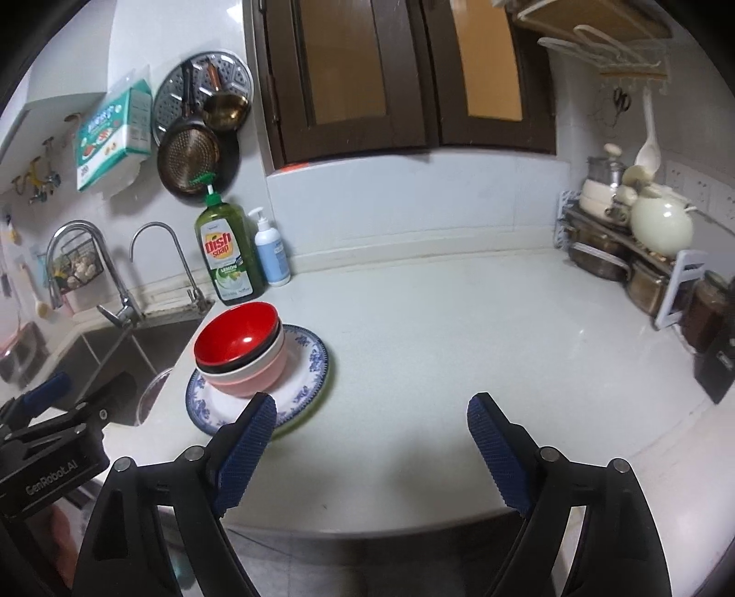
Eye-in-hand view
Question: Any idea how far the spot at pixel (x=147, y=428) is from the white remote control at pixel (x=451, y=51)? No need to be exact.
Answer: This image doesn't seem to have a white remote control in it.

